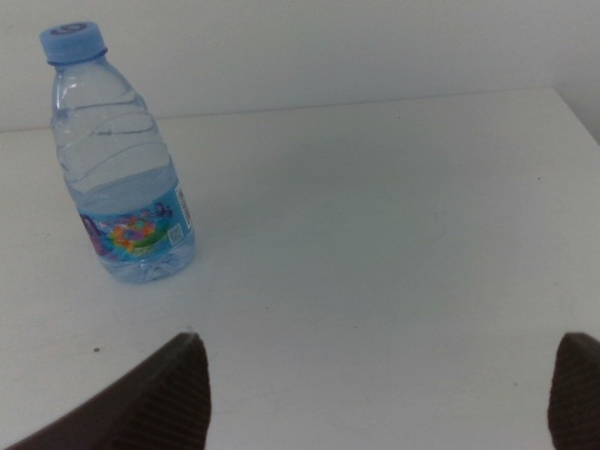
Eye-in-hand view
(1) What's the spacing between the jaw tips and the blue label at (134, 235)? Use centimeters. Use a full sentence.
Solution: From the fingertips, the distance to the blue label at (134, 235) comes to 27.5 cm.
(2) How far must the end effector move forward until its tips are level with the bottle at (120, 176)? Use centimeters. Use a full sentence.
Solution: The axial distance from the jaws to the bottle at (120, 176) is 22.5 cm.
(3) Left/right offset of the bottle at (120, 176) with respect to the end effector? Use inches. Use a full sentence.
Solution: The left-right offset of the bottle at (120, 176) with respect to the end effector is 5.6 in to the left.
